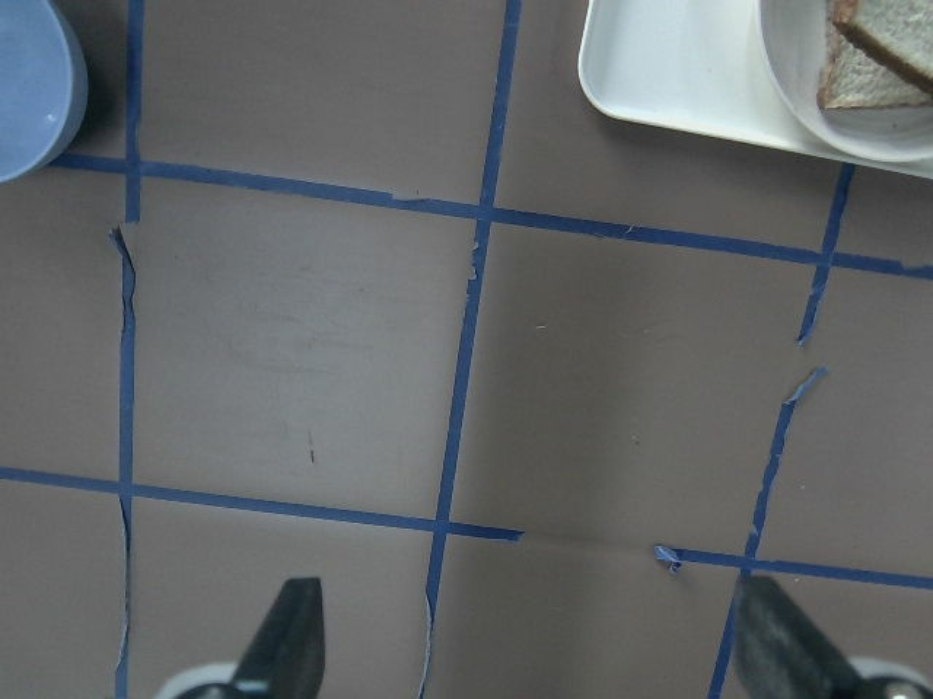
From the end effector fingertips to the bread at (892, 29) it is 16.3 in.
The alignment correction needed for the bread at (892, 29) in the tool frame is 9.3 in right and 8.7 in up.
